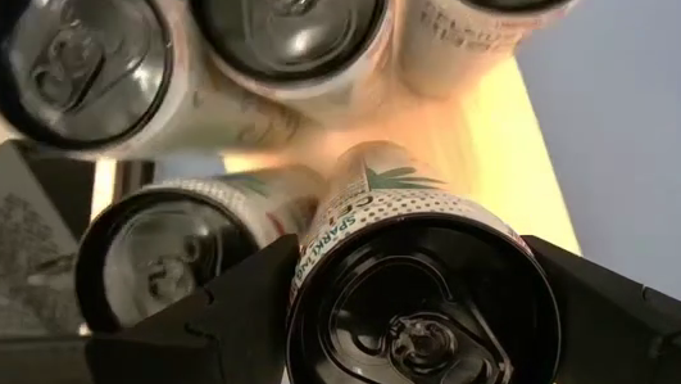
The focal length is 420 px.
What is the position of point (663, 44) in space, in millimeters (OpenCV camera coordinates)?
(239, -109, 284)

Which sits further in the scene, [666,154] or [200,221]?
[666,154]

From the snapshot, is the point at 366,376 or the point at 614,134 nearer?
the point at 366,376

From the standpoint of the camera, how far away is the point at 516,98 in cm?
26.1

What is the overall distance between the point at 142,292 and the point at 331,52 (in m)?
0.08

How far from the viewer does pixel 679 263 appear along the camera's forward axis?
28.9cm

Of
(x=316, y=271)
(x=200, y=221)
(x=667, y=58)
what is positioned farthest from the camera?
(x=667, y=58)

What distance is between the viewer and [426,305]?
0.08m

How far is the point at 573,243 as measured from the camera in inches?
10.15

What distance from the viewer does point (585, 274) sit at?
0.08 metres

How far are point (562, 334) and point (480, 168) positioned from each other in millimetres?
195

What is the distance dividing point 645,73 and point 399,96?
0.19m

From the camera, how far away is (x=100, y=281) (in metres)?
0.12

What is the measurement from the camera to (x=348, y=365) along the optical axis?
83 mm

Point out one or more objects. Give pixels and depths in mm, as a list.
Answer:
- board (496, 140): 263 mm

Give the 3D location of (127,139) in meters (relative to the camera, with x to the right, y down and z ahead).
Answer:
(-0.059, -0.015, 0.120)

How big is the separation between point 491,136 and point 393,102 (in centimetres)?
6.8

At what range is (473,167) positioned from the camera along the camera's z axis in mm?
265
